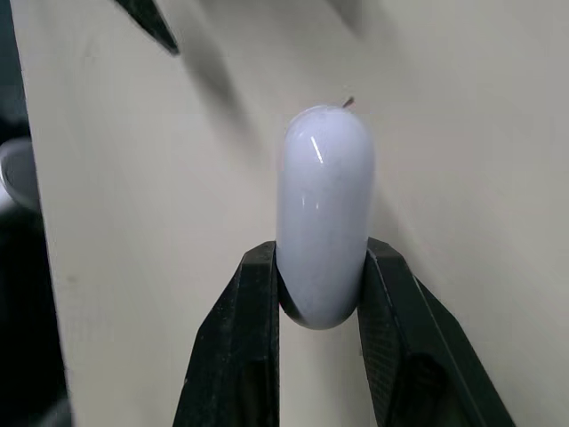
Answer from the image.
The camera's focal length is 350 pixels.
0.3 inches wide hole, the earbud case at (324, 214) pass or not
Write 1 for yes and 0 for no. Answer: 0
please estimate depth for the earbud case at (324, 214)
I need it in inches. Digits only. Answer: 2.8
real length of the earbud case at (324, 214)? I need it in inches. Digits only. Answer: 1.9
